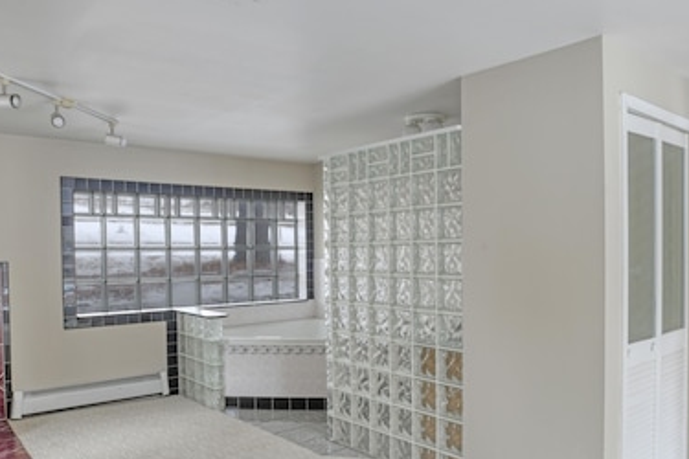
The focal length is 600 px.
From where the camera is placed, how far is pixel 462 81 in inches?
130

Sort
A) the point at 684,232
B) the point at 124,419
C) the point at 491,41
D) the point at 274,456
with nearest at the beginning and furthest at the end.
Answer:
the point at 491,41 → the point at 684,232 → the point at 274,456 → the point at 124,419

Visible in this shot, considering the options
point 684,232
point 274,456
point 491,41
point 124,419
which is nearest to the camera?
point 491,41

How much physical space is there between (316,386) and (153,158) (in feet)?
8.62

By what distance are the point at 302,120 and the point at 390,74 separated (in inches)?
51.9

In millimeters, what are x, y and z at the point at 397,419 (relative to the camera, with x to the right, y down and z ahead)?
(337, 1194, 3658)

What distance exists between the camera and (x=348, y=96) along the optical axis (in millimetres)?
3817

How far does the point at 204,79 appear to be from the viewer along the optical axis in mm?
3451

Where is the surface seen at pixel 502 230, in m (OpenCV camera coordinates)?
(0.82, 0.01, 3.03)

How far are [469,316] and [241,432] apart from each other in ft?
7.17

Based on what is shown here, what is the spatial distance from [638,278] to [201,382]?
3.88 meters

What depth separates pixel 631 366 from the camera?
2828 millimetres

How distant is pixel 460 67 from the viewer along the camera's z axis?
10.3ft

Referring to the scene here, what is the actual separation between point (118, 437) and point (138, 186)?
233 cm

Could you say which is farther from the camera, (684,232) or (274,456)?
(274,456)

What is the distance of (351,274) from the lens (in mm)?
4057

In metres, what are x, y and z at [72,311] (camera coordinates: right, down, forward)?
(-2.35, 0.72, 5.33)

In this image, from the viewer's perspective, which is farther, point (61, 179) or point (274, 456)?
point (61, 179)

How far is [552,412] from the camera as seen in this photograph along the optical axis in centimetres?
278

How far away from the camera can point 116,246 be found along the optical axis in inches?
222

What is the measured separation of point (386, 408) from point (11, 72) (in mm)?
2849

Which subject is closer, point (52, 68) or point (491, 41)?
point (491, 41)

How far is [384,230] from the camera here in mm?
3809
